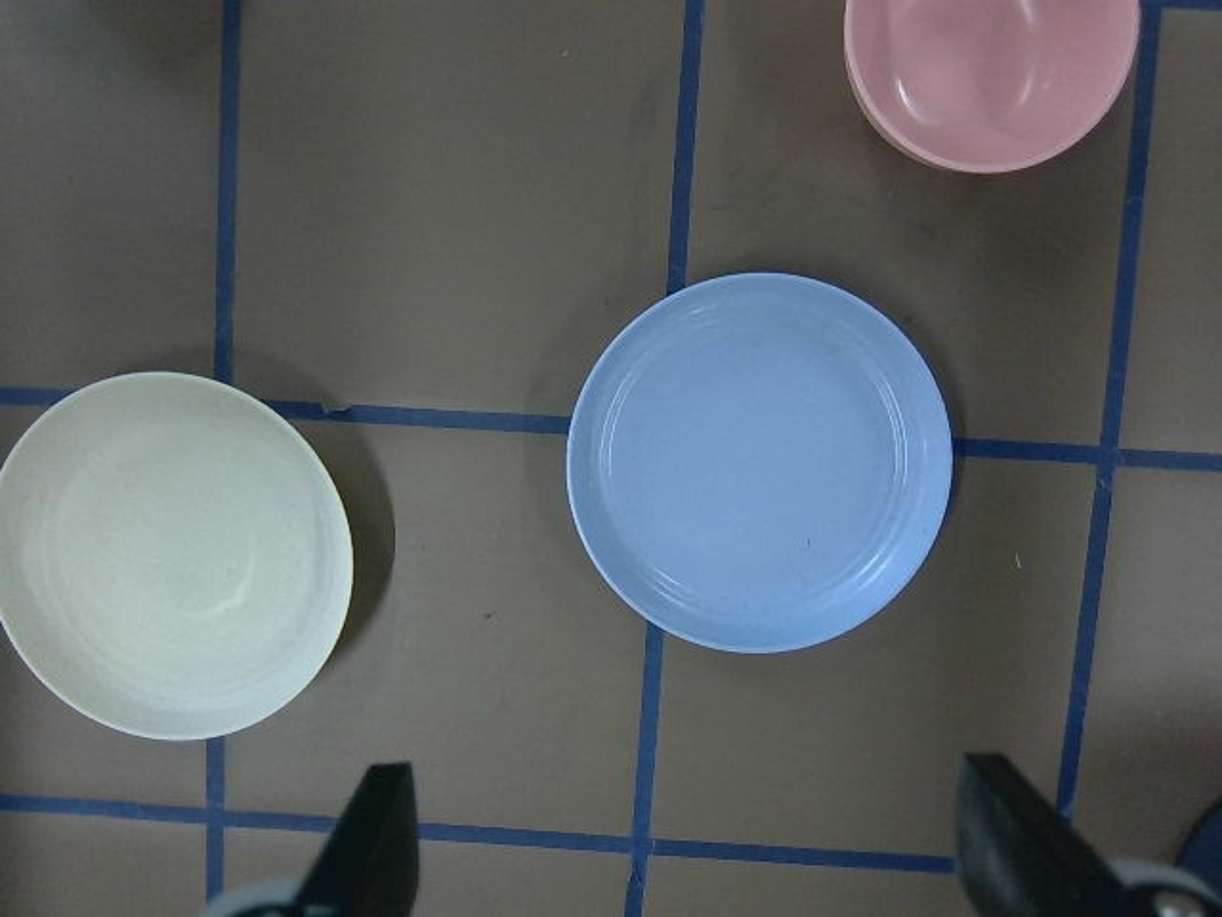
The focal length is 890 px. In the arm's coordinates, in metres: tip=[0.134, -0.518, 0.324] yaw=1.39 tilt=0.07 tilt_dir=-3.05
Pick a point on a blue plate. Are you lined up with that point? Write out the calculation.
Blue plate: pixel (758, 463)
Going straight down, the gripper lands at: (651, 539)
Error right in the picture ≈ 0.060 m
Error up in the picture ≈ 0.040 m
Picture right, in the arm's axes = (cos(yaw), sin(yaw)) = (cos(1.39), sin(1.39)) = (0.180, 0.984)
Picture up, in the arm's axes = (-sin(yaw), cos(yaw)) = (-0.984, 0.180)
Move = error right × picture right + error up × picture up = 0.060 × (0.180, 0.984) + 0.040 × (-0.984, 0.180) = (-0.029, 0.066) m
Goal = tip + move = (0.134, -0.518) + (-0.029, 0.066) = (0.105, -0.452) m
Length of the move = √((-0.029)² + 0.066²) = 0.072 m
Lined up (within 0.02 m)? 0.072 ≥ 0.02, so no
